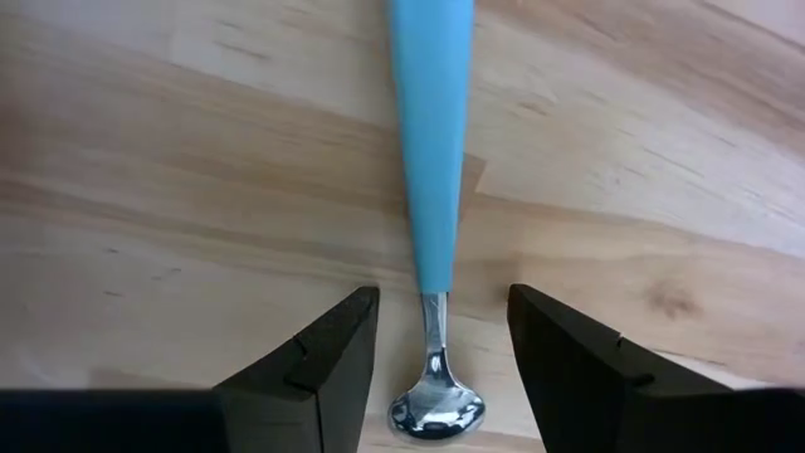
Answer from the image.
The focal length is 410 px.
For the gripper to line up with the light blue handle at x=432, y=126, what vertical move in the gripper's frame is needed? Tell me briefly.
=> You need 1.9 inches up.
How far must I translate sideways so my jaws align with the light blue handle at x=432, y=126? Tell me briefly.
=> 0.2 inches left, approximately.
